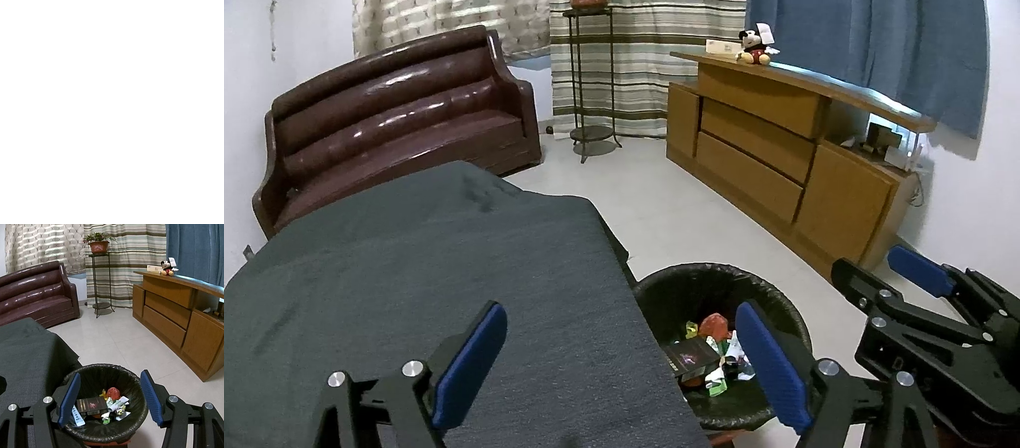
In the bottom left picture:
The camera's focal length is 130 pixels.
Tell me the distance from the viewpoint to the black liner near (130, 375). No need to be exact. -> It's 35 cm away.
Identify whichever of the spot at pixel (192, 311) and the soft toy near (168, 267) lies farther from the camera. -> The soft toy near (168, 267), it's more distant.
Not the pixel distance, the real one: how far is the black liner near (130, 375) from the soft toy near (168, 267)? No need to be exact. -> Around 122 cm.
What depth would a depth sensor at the camera report for the wooden sideboard near (181, 319)? No need to be exact. -> Roughly 92 cm.
Does the dark flat box near (92, 405) fall at a range of less than 20 cm from the camera? (Y/N) -> N
Need depth of the red crumpled wrapper near (113, 392) from the camera. No need to be exact. -> It's 37 cm away.
What distance separates the spot at pixel (3, 320) from the camera? No need to be exact. -> It's roughly 128 cm from the lens.
Find the depth of the dark grey cloth near (9, 348). No need to be exact. -> It's about 30 cm away.
